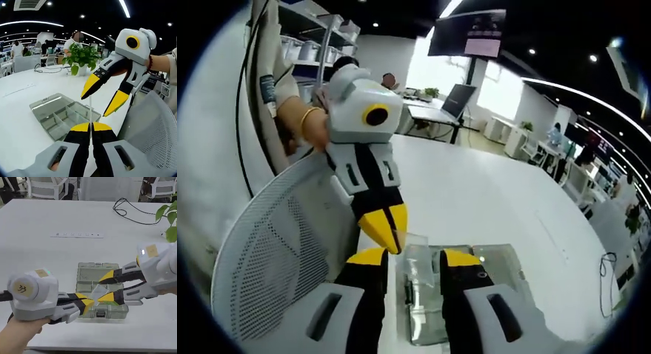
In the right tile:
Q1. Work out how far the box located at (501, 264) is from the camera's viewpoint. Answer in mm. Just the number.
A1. 234

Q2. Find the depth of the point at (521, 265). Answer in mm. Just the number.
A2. 258

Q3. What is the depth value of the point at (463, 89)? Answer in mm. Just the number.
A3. 796

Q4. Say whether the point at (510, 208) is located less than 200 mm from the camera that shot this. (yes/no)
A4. no

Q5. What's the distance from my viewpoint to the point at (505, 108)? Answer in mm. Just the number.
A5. 4187

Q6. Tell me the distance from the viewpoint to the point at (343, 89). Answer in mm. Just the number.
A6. 118

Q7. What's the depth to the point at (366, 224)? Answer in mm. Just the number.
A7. 131

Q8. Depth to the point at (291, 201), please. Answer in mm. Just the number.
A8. 164

